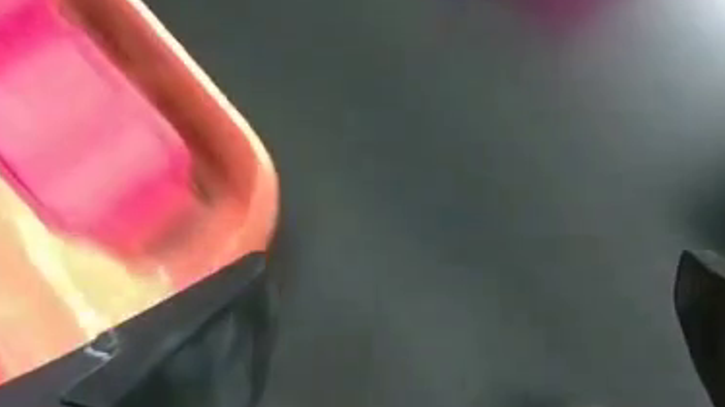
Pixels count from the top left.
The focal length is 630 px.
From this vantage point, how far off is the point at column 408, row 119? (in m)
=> 0.310 m.
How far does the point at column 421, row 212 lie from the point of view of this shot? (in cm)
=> 30.0 cm.
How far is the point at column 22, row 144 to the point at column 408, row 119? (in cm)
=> 16.6 cm.
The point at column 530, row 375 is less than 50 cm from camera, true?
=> Yes.
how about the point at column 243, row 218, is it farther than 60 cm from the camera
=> No.
